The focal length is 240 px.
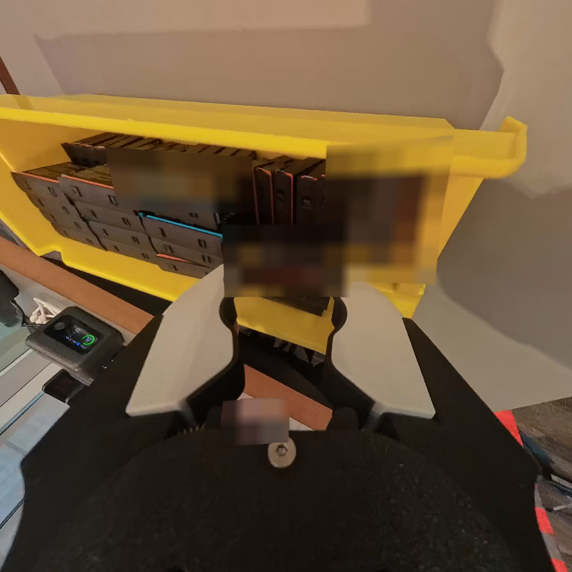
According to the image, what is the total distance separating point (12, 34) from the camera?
0.610 ft

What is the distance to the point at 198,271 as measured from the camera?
0.536 ft

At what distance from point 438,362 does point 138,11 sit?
0.244 m

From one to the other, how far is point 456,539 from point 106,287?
413mm

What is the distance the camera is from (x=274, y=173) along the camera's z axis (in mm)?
139

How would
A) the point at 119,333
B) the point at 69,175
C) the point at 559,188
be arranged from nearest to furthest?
the point at 559,188
the point at 69,175
the point at 119,333

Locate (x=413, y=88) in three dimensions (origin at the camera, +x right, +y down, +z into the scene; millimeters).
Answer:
(66, -102, 124)

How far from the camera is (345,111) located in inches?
5.56

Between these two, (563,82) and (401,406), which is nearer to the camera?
(401,406)

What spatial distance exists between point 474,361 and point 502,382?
0.134ft

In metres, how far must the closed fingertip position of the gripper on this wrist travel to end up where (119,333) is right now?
0.286

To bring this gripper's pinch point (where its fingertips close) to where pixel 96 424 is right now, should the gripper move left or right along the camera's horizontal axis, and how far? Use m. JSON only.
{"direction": "left", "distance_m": 0.043}

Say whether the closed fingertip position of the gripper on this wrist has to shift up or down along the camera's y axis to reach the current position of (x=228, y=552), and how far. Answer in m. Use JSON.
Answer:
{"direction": "down", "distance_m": 0.051}

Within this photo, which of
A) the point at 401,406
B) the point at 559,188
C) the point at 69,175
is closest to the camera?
the point at 401,406

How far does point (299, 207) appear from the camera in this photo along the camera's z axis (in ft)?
0.485

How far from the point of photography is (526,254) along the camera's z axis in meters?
0.156

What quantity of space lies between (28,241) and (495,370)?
1.408ft

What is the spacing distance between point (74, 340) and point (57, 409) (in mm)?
3981

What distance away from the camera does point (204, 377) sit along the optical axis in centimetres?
6.7

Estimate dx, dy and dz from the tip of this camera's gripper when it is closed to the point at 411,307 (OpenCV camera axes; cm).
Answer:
(7.9, 2.3, 0.5)

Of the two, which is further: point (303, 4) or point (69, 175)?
point (69, 175)

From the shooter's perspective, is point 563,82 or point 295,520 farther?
point 563,82

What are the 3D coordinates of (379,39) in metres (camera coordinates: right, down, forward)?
(0.045, -0.119, 0.116)

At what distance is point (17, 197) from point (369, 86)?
9.92 inches

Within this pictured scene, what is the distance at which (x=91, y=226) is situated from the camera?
0.572 feet

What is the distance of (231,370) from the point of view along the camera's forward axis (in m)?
0.071

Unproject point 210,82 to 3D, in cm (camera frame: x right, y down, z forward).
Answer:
(-4.9, -13.3, 15.7)
